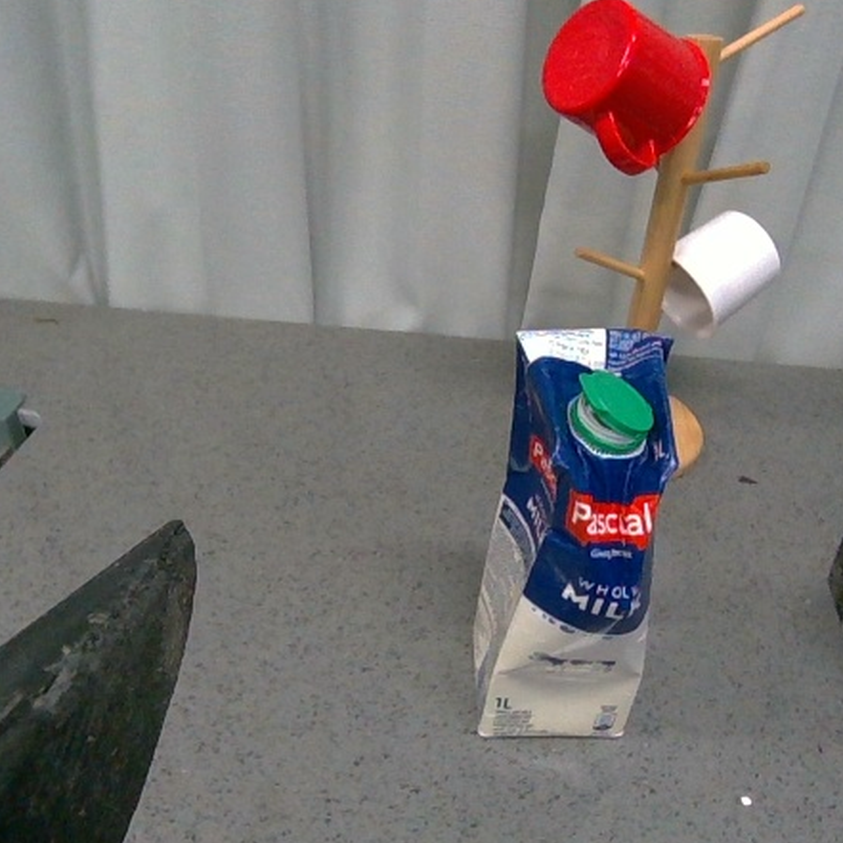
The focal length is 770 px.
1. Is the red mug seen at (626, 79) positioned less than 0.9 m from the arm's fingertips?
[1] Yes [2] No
[1]
